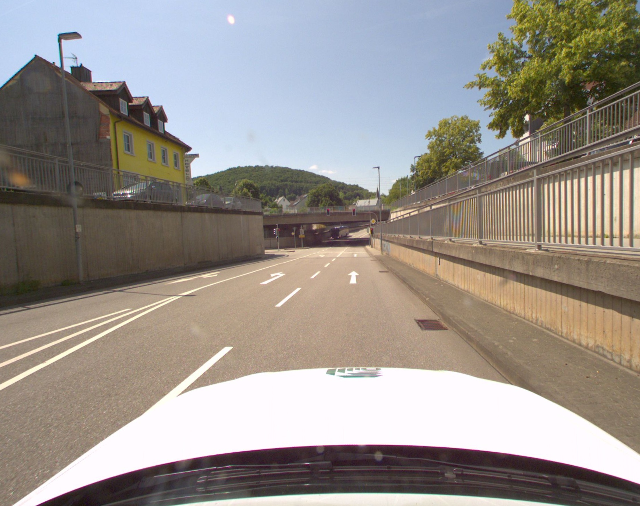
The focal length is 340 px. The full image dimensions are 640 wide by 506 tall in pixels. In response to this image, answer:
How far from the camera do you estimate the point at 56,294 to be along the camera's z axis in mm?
10640

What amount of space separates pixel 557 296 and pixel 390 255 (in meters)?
23.2

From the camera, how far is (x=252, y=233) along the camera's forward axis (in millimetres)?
33093

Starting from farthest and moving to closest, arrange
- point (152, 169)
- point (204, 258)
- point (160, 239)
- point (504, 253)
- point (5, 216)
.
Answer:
point (152, 169) → point (204, 258) → point (160, 239) → point (5, 216) → point (504, 253)

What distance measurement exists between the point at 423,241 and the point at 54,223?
41.9ft

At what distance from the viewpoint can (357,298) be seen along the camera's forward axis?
343 inches

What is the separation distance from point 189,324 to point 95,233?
9560mm

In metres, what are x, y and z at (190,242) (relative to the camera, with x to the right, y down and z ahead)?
(-7.63, -0.65, 20.94)

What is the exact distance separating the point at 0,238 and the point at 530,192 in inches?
522

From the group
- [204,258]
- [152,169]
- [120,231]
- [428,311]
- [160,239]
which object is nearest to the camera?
[428,311]

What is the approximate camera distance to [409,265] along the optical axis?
16.7 metres

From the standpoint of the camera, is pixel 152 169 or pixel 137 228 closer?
pixel 137 228

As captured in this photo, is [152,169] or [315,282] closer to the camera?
[315,282]

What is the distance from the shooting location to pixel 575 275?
12.5 ft

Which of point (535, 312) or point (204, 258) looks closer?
point (535, 312)

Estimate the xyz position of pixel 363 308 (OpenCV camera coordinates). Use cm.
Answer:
(98, 120, 738)

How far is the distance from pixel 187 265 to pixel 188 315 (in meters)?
14.1

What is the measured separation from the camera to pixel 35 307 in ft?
29.1

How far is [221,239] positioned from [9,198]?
15236mm

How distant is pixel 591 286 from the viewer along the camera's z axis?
3.52m

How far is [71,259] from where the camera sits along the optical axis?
12.6 meters

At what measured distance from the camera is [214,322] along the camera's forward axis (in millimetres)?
6482

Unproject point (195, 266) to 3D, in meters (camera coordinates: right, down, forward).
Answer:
(-7.20, 0.75, 20.61)
